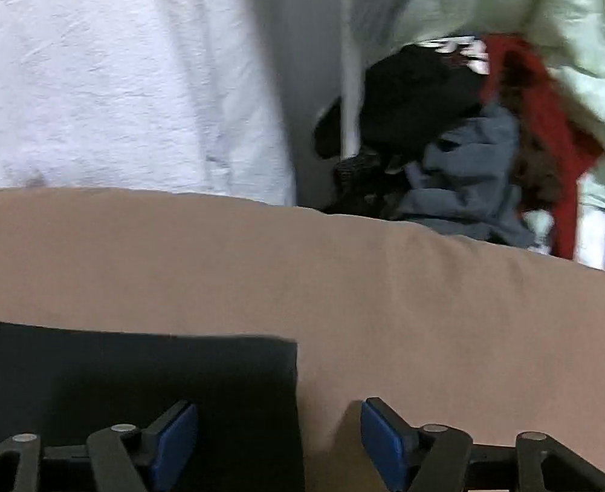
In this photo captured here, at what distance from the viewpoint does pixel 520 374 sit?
7.59 inches

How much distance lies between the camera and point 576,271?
0.818 feet

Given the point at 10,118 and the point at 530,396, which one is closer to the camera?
the point at 530,396

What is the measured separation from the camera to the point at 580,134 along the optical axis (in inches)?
21.37

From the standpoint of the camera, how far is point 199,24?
50.4 cm

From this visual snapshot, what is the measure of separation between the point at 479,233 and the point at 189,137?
36.3 cm

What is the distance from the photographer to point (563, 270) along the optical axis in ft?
0.816

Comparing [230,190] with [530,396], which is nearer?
[530,396]

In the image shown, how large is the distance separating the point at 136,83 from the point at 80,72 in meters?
0.074

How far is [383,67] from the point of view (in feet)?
2.060

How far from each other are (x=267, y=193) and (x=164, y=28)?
0.926 feet

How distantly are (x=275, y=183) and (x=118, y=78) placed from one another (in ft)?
0.910

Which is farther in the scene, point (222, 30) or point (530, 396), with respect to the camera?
point (222, 30)

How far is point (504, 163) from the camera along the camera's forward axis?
56.0 cm

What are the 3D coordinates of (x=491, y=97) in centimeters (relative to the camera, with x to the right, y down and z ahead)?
(26.2, -21.4, 57.6)

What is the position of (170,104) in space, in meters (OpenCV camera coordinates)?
(-0.153, -0.171, 0.508)

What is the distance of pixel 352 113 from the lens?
669 millimetres

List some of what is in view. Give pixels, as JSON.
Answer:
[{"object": "brown bed", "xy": [465, 323]}]
